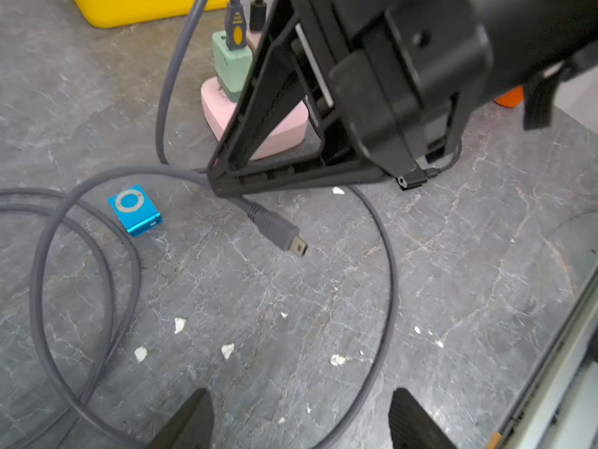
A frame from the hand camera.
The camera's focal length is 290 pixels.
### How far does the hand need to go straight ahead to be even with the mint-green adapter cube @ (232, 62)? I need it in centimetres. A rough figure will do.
24

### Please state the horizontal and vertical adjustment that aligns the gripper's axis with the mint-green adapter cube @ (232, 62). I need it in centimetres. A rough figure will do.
left by 6; up by 11

